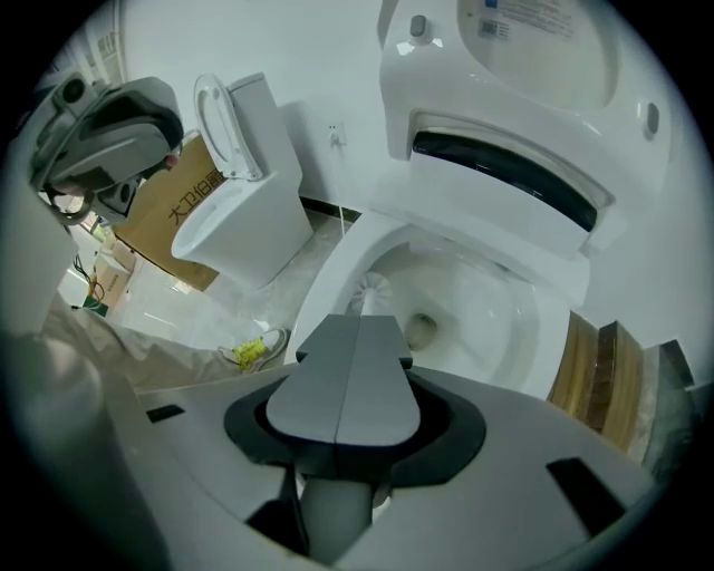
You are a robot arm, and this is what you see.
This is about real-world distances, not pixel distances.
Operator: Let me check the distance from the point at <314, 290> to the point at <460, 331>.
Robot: 32.6 centimeters.
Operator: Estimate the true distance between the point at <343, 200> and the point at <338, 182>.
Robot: 9.8 centimeters.
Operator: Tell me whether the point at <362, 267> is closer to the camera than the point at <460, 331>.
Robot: Yes.
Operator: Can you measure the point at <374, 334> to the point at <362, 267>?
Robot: 17.0 centimeters.
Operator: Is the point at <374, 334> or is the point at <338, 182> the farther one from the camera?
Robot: The point at <338, 182>.
